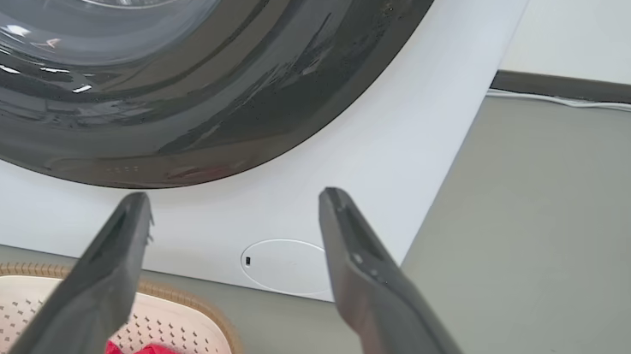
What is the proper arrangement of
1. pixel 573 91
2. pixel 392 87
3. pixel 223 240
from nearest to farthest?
pixel 392 87
pixel 223 240
pixel 573 91

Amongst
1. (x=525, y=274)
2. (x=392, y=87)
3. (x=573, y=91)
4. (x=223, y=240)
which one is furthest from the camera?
(x=573, y=91)

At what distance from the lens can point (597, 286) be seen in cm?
60.0

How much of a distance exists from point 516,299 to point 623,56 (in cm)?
45.1

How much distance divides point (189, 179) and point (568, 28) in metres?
0.657

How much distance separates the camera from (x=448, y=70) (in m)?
0.289

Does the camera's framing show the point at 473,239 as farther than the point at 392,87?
Yes

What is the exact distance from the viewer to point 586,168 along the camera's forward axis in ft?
2.386

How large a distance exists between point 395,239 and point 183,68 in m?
0.269

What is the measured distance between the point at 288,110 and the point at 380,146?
0.099m

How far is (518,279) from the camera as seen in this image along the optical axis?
0.593 metres

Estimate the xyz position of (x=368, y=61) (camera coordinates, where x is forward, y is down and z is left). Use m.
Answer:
(0.239, -0.064, -0.029)

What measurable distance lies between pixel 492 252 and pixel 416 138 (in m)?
0.338

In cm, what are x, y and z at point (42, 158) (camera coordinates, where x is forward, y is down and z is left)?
(32.7, -1.3, 23.6)

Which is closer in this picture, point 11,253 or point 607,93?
point 11,253

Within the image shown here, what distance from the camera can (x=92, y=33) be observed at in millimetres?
278

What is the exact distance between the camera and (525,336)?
54.6cm

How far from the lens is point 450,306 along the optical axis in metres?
0.556

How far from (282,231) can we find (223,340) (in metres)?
0.119

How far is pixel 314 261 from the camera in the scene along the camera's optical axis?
1.551 feet

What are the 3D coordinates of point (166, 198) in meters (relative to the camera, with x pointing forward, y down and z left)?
(0.407, 0.024, 0.148)

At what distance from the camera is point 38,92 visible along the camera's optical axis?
0.289 metres
